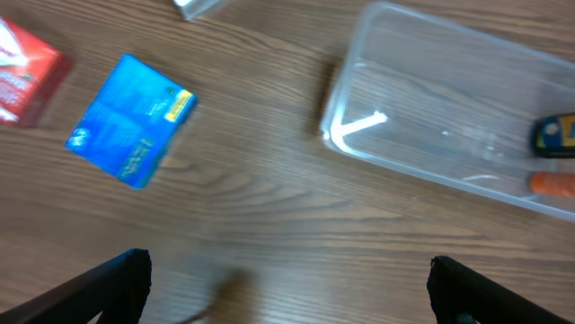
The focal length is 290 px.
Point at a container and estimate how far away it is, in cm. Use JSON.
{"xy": [444, 93], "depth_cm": 35.0}
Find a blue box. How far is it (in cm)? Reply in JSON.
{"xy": [142, 106], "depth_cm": 29.0}
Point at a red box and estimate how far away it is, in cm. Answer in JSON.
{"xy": [34, 66], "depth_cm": 27.9}
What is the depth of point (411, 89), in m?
0.346
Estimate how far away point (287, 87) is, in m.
0.332
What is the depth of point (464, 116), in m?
0.352
